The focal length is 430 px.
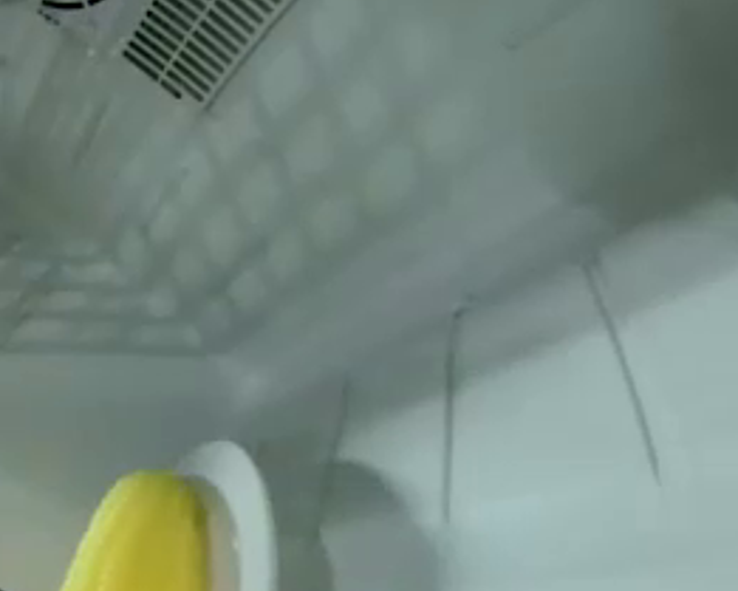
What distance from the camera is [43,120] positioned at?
0.21 metres

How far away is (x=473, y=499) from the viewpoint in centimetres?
13.2

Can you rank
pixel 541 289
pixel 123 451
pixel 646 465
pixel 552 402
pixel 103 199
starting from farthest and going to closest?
pixel 103 199, pixel 123 451, pixel 541 289, pixel 552 402, pixel 646 465

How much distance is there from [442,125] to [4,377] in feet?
0.85

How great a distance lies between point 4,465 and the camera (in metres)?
0.15

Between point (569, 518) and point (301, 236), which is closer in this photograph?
point (569, 518)

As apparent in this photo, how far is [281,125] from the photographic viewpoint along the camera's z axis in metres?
0.22

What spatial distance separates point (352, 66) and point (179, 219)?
0.13 meters

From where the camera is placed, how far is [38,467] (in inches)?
6.58

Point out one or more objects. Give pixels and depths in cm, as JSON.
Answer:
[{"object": "corn", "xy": [106, 569], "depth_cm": 9.4}]

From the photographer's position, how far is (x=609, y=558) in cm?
9.3

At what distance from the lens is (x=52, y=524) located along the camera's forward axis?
6.16 inches

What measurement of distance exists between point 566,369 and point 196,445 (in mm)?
223

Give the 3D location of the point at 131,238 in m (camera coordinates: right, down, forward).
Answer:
(-0.149, -0.044, 0.255)

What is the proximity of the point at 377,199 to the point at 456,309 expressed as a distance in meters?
0.07

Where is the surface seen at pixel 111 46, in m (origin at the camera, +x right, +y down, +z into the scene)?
(-0.118, -0.136, 0.191)

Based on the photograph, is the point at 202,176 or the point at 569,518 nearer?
the point at 569,518

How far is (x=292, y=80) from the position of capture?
0.667 feet
